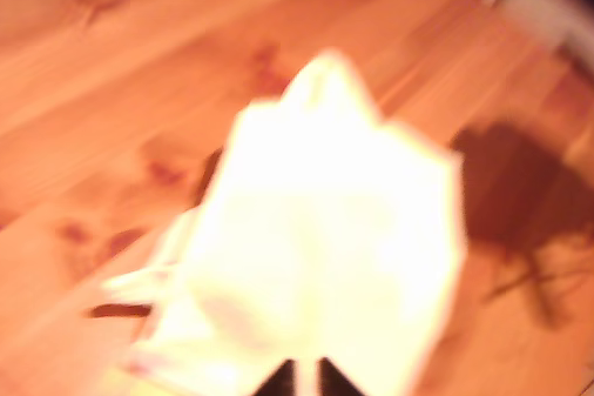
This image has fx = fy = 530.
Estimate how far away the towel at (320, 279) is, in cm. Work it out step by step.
Real size ≈ 15.5 cm
Opposite edges: (206, 189), (426, 362)
Size in pixels = √((426 - 206)² + (362 - 189)²) = 280 px
Depth = focal length × real size / size in pixels = 530 × 15.5 / 280 = 29.3 cm
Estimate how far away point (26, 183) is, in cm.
25.9
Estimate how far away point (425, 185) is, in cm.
35.4
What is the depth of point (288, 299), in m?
0.28
